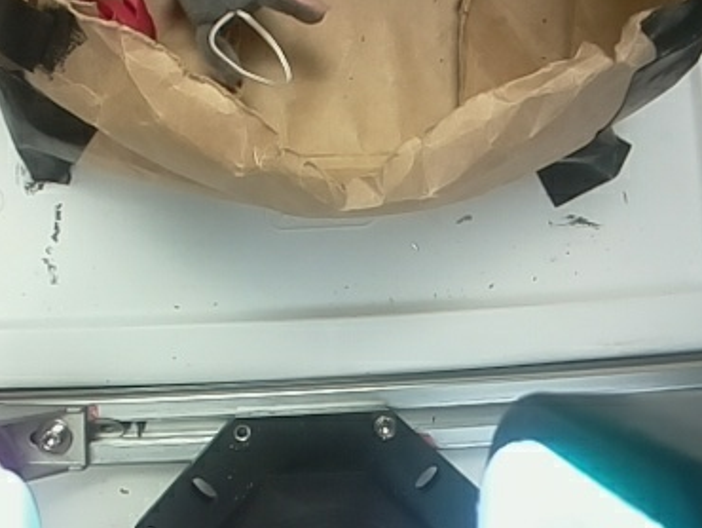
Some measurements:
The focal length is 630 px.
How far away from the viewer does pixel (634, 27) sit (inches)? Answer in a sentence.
It's roughly 6.6in from the lens.
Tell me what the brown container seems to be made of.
It seems to be made of crinkled brown paper.
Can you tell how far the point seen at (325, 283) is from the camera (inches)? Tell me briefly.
Estimated at 11.1in.
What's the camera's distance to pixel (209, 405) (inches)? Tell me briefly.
Estimated at 10.8in.
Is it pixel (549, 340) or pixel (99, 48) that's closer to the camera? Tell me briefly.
Should be pixel (99, 48).
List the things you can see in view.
There is a brown paper container, black tape, a white loop, something red, something grey, a white surface, a metal rail, a black bracket with screws, and teal shapes at the bottom edge.
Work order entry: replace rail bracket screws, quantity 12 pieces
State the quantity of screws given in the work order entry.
The work order gives a quantity of 12 pieces.
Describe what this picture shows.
An open brown paper container with a few items inside is taped to a white surface, with a metal rail and a black bracket in front of it.
